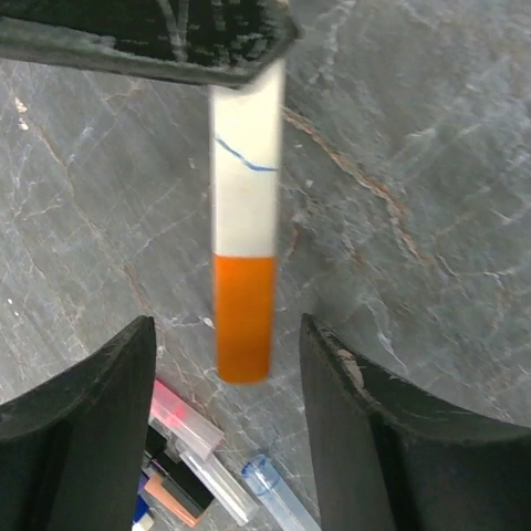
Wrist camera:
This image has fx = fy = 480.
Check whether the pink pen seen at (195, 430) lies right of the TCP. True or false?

false

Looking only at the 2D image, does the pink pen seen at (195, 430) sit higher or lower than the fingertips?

lower

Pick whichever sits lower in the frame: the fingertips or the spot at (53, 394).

the spot at (53, 394)

